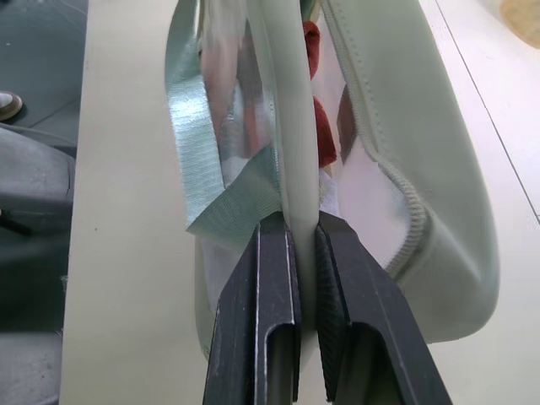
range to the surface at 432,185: 95 mm
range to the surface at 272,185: 92 mm
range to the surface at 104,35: 293 mm
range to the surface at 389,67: 108 mm
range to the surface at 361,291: 63 mm
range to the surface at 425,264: 85 mm
